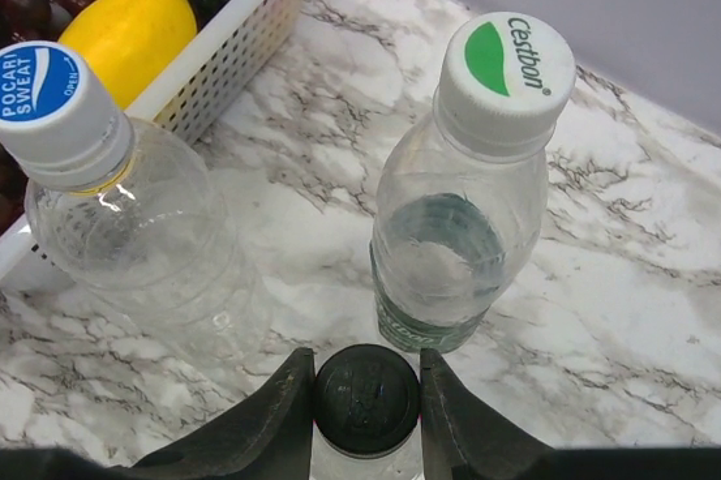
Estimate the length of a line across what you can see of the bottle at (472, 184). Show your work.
True span ≈ 5.6 cm
Edge pixels: (386, 162), (545, 204)
Span in the image = sqrt((545 - 386)^2 + (204 - 162)^2) = 164 px
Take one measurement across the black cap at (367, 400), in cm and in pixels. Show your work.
True span ≈ 2.9 cm
Edge pixels: (367, 345), (367, 457)
Span in the image = 457 - 345 = 112 px
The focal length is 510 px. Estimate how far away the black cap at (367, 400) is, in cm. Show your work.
Depth = focal length * true span / span in the image = 510 * 2.9 / 112 = 13.2 cm
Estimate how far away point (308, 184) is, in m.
0.365
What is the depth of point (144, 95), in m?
0.256
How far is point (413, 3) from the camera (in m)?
0.428
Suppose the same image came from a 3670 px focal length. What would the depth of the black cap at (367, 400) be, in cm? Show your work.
Depth = focal length * true span / span in the image = 3670 * 2.9 / 112 = 95.0 cm
